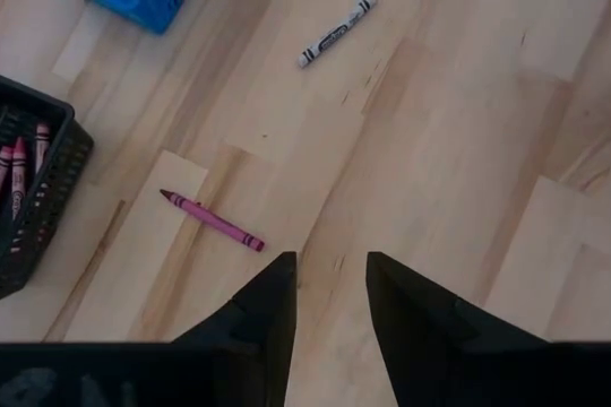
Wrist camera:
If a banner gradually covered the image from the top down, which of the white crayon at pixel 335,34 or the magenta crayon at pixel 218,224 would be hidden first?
the white crayon

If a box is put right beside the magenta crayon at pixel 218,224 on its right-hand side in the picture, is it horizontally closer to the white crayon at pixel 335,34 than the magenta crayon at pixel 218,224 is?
yes

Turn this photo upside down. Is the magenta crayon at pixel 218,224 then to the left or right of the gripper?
right

